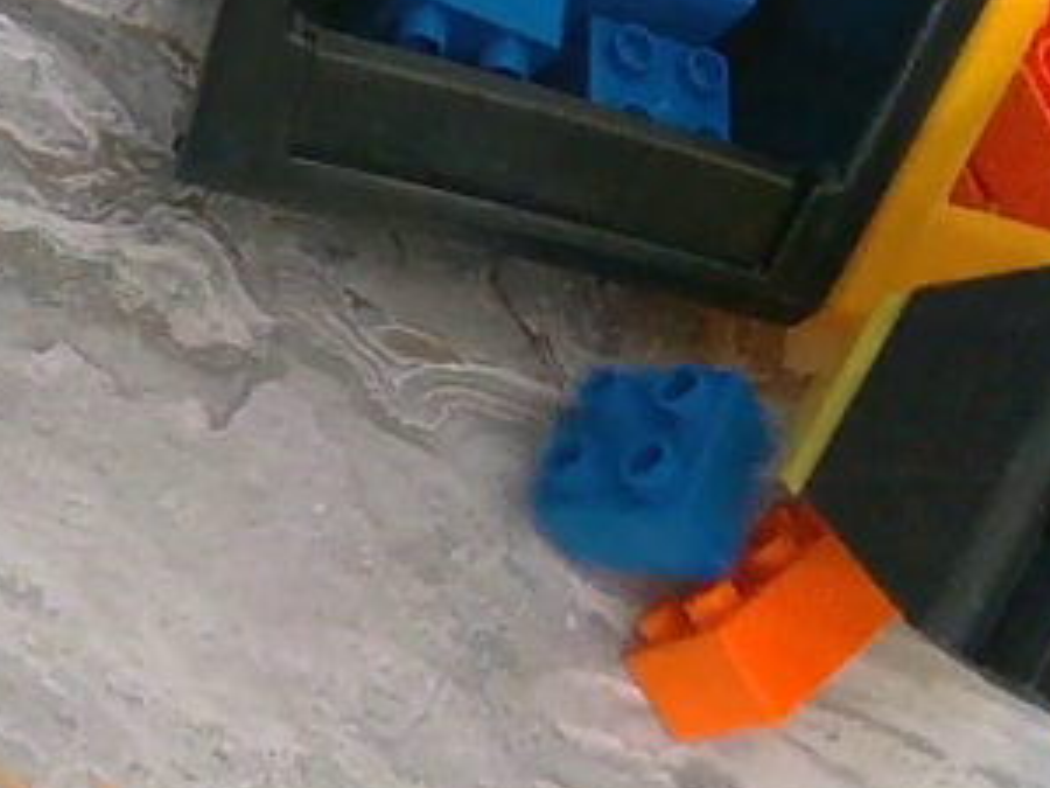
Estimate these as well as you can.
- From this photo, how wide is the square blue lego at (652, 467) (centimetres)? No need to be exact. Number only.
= 4
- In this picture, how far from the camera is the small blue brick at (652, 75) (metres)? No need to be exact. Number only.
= 0.27
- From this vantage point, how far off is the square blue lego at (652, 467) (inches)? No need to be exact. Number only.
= 9
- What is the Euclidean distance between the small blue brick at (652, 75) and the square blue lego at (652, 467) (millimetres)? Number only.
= 86
